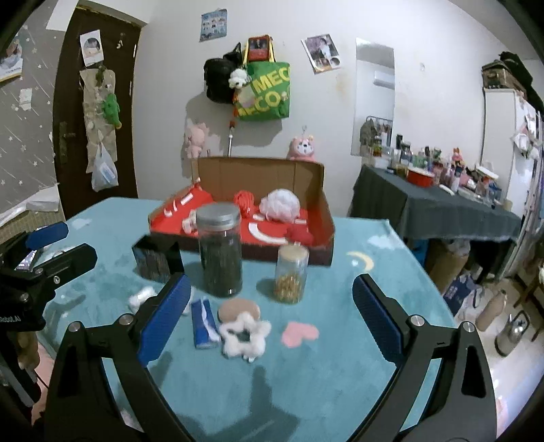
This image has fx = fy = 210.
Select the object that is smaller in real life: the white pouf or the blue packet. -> The blue packet.
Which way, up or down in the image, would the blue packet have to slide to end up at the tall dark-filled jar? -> Up.
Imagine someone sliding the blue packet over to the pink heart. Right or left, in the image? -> Right.
